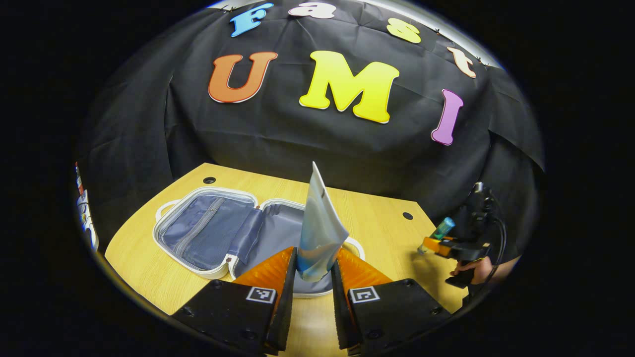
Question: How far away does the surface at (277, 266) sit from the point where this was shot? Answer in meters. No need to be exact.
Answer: Somewhere near 0.10 m.

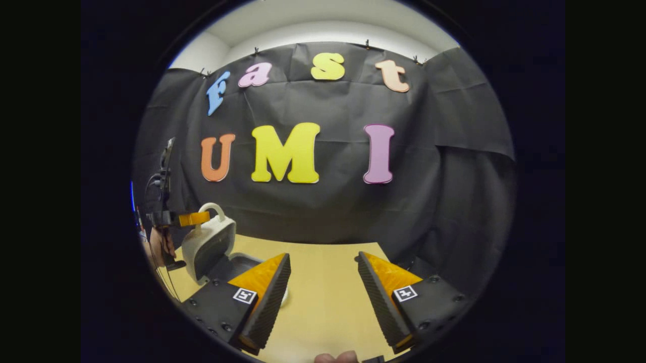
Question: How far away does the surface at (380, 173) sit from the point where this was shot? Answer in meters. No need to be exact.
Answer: Somewhere near 0.81 m.

